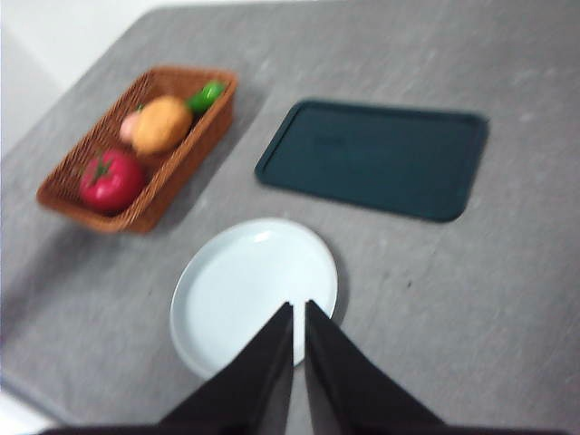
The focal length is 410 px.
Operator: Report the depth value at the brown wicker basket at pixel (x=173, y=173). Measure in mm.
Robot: 543 mm
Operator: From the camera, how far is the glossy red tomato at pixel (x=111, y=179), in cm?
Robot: 53.3 cm
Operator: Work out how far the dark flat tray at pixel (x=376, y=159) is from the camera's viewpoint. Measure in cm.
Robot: 50.6 cm
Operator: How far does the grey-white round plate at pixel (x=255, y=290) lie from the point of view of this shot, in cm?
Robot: 44.9 cm
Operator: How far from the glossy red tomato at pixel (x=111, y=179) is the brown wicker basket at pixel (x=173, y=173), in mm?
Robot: 78 mm
